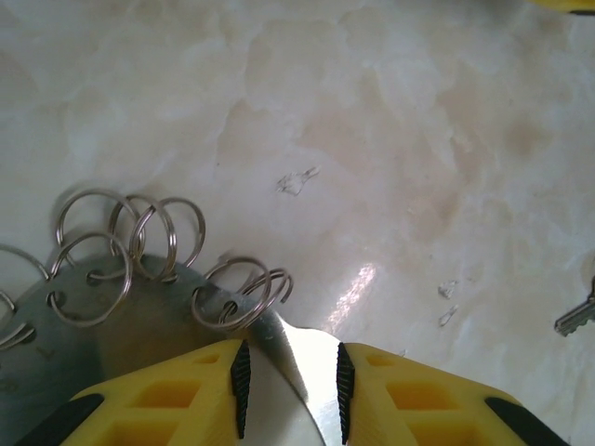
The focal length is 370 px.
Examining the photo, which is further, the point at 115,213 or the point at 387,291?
the point at 387,291

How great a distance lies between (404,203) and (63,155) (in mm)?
110

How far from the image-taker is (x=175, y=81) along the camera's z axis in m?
0.108

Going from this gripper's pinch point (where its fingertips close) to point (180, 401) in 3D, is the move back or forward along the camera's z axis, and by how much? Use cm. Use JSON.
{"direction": "back", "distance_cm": 2.1}

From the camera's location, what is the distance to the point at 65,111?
96 millimetres

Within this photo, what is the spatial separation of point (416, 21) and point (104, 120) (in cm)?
12.6

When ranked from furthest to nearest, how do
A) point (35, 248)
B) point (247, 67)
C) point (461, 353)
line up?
point (461, 353) → point (247, 67) → point (35, 248)

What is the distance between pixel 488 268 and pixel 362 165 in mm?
70

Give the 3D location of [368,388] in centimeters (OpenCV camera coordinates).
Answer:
(1.4, 3.0, 6.7)

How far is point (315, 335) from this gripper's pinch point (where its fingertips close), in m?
0.023

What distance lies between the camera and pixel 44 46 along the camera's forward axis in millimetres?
96

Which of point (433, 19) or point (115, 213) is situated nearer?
point (115, 213)

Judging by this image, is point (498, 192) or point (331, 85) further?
point (498, 192)

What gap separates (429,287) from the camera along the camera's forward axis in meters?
0.135

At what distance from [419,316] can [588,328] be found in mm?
100

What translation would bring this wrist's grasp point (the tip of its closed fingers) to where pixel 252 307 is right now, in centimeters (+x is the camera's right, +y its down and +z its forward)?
(-1.2, -1.0, 1.5)

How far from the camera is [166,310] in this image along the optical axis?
0.099 m

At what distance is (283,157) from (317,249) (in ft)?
0.105

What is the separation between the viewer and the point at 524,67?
0.173 m

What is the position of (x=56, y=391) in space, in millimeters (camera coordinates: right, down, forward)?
(-57, 40, 87)

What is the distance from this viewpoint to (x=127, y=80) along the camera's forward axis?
103 mm

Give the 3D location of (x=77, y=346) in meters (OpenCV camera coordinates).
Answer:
(-0.053, 0.030, 0.090)

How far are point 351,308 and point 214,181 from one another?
2.39 inches

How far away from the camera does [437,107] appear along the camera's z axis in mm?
148

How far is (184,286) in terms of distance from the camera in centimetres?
10.2

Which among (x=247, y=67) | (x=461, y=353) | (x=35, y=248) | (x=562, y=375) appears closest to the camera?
(x=35, y=248)

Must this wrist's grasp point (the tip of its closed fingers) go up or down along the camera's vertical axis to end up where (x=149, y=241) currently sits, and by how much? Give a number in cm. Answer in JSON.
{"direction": "up", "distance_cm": 3.0}
